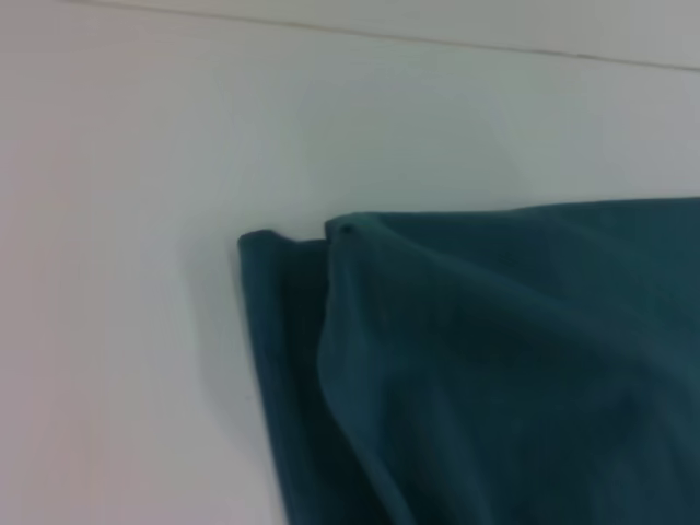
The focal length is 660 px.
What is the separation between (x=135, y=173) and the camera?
24.9 cm

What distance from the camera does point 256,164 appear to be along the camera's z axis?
270 mm

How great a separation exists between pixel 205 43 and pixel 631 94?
0.242m

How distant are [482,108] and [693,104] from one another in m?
0.153

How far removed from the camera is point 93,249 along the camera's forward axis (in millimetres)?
228

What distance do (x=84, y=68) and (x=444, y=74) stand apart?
0.561ft

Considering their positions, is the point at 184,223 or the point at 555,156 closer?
the point at 184,223

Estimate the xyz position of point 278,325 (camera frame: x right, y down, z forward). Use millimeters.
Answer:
(-23, 21, 231)

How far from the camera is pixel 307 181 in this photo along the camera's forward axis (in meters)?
0.273

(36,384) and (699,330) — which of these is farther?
(699,330)

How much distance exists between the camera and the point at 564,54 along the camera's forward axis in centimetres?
38.4

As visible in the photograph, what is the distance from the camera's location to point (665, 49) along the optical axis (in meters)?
0.422

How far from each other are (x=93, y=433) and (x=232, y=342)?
5.2 cm

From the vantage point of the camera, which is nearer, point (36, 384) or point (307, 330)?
point (36, 384)

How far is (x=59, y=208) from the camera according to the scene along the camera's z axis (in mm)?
231

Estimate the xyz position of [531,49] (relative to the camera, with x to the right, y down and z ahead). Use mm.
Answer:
(105, -121, 374)

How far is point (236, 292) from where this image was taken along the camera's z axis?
0.238 meters
